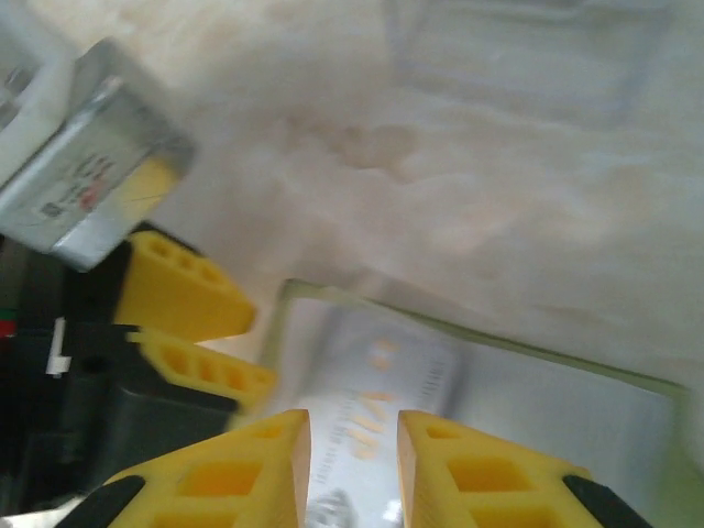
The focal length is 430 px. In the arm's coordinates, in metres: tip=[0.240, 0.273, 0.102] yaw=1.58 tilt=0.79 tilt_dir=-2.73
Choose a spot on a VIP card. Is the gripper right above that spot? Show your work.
VIP card: at (375, 385)
Where the gripper would land: (436, 409)
Offset right in the picture ~ -0.021 m
Offset up in the picture ~ 0.009 m
Picture right, in the arm's axes = (cos(yaw), sin(yaw)) = (cos(1.58), sin(1.58)) = (-0.009, 1.000)
Picture up, in the arm's axes = (-sin(yaw), cos(yaw)) = (-1.000, -0.009)
Move = offset right * picture right + offset up * picture up = -0.021 * (-0.009, 1.000) + 0.009 * (-1.000, -0.009) = (-0.009, -0.021) m
Goal = tip + move = (0.240, 0.273) + (-0.009, -0.021) = (0.231, 0.252) m
Distance to move = sqrt((-0.009)**2 + (-0.021)**2) = 0.023 m
Lined up (within 0.02 m)? 0.023 >= 0.02, so no
